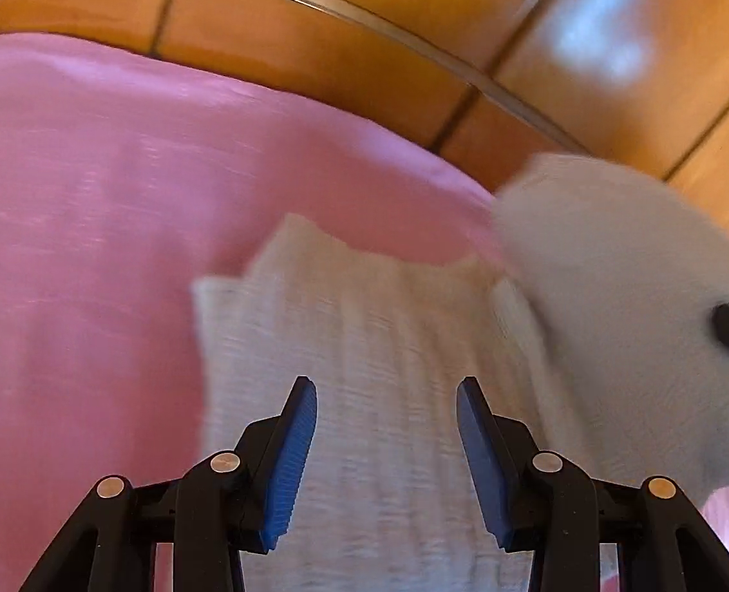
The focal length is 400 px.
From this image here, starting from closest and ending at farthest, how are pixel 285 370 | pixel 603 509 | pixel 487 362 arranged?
pixel 603 509, pixel 285 370, pixel 487 362

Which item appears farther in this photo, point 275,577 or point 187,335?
point 187,335

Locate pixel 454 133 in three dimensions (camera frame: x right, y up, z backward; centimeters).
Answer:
(11.9, 21.7, -49.1)

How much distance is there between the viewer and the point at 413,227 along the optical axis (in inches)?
15.05

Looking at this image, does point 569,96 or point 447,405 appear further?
point 569,96

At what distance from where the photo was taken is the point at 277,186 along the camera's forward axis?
0.319 m

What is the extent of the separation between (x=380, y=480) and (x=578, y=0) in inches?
21.11

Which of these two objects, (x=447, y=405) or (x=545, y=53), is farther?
(x=545, y=53)

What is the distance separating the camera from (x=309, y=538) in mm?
138

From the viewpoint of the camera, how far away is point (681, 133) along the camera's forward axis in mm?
461

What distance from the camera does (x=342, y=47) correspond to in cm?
39.9

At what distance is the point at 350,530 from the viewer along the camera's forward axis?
14.7 centimetres

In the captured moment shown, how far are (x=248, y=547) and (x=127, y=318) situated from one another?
16.8 cm

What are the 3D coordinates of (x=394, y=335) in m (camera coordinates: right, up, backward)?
(0.018, -0.023, -0.233)

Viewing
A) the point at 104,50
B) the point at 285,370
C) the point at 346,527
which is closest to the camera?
the point at 346,527

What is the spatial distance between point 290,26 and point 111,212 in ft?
1.001

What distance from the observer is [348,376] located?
0.201m

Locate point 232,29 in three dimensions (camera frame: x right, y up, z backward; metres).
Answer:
(-0.159, 0.307, -0.370)

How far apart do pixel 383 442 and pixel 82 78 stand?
42.7 centimetres

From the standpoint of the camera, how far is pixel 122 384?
6.62 inches

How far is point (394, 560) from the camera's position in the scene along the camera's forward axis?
143 millimetres

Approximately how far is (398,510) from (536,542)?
0.364ft

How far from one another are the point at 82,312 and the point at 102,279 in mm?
25
